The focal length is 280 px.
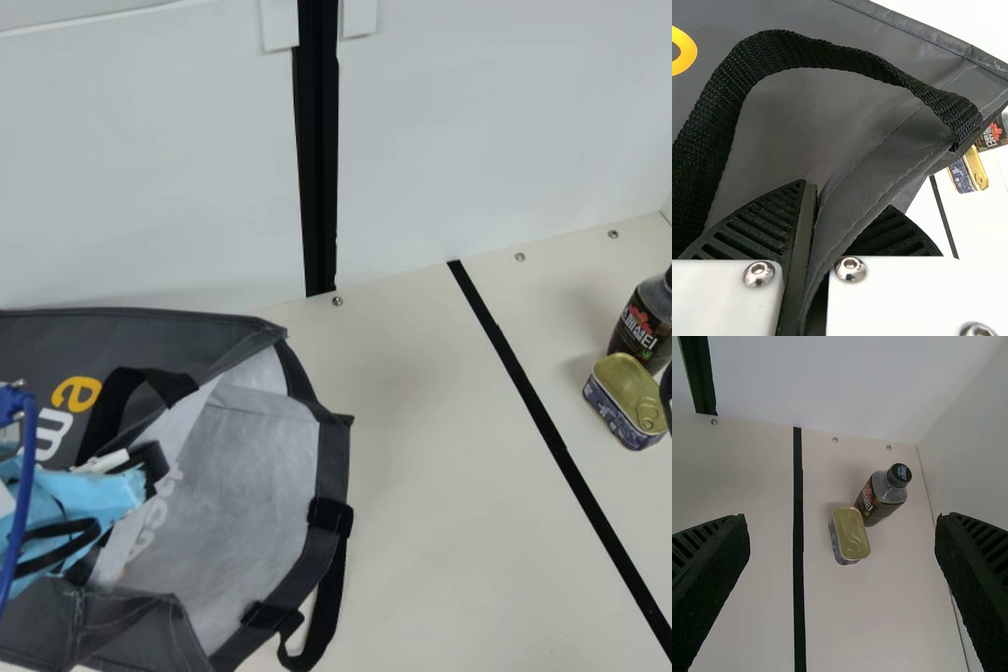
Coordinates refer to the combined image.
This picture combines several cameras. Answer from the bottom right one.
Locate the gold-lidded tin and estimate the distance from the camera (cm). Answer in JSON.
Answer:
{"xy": [850, 534], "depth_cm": 49.9}

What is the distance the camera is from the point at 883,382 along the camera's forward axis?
1.774 feet

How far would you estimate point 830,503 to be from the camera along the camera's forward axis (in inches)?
22.53

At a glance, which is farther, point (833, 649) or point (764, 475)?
point (764, 475)

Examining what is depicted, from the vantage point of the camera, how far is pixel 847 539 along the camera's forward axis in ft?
1.620

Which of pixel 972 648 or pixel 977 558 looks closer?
pixel 977 558

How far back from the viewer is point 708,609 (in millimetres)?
85

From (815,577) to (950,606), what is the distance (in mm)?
286

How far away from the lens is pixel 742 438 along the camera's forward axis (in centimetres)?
58.3

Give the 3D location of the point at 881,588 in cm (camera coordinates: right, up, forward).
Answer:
(7.8, -16.1, 51.9)

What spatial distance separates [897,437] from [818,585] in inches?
16.42

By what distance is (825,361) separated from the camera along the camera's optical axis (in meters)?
0.493

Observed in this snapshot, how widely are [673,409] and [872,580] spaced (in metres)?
0.517

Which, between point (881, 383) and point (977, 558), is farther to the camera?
point (881, 383)

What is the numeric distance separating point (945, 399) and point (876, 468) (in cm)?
21.5

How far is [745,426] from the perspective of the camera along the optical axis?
0.599m

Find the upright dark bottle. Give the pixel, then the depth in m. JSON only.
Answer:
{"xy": [880, 496], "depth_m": 0.464}

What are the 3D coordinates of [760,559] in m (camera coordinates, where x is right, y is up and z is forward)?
(-0.135, -0.095, 0.483)

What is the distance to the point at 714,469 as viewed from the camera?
53.5cm
